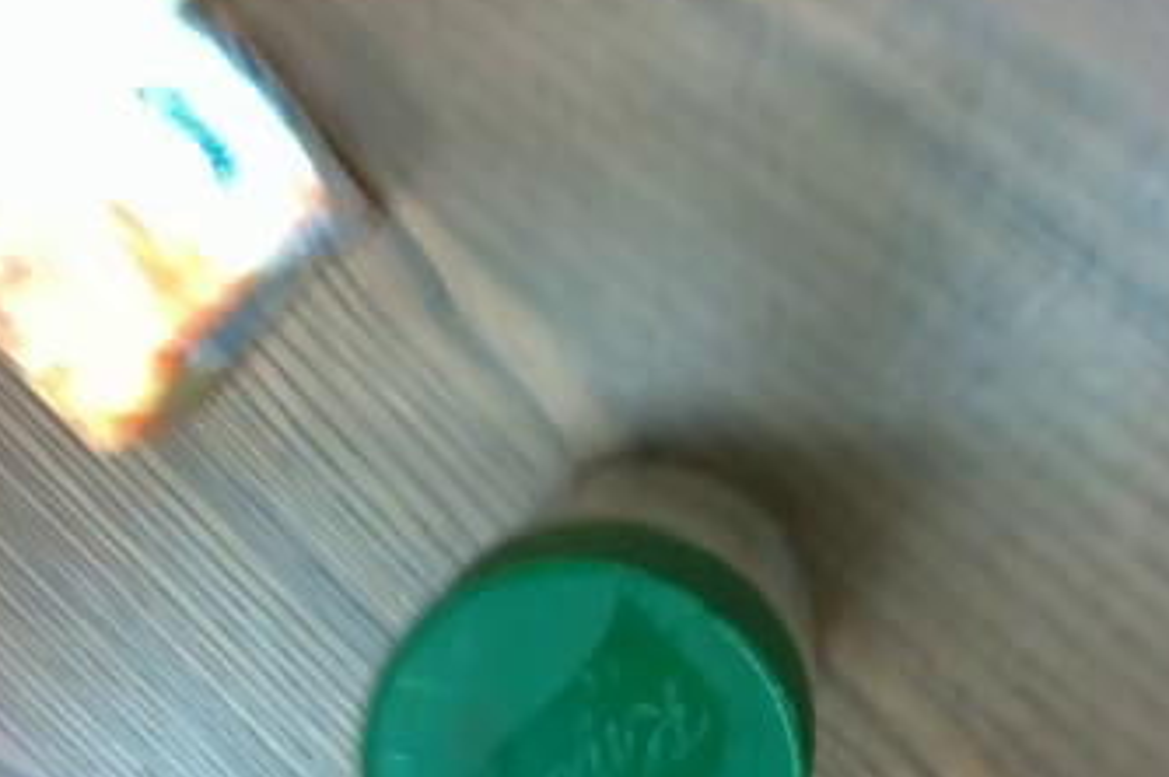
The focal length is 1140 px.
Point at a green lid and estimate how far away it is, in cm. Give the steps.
Pixel: (589, 722)
Opposite edges: (365, 752), (810, 752)
Size in the image = 810 - 365 = 445 px
Real size ≈ 6.3 cm
Distance from the camera = focal length · real size / size in the image = 1140 · 6.3 / 445 = 16.1 cm
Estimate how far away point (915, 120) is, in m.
0.218
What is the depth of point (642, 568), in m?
0.157
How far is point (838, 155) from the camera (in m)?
0.221
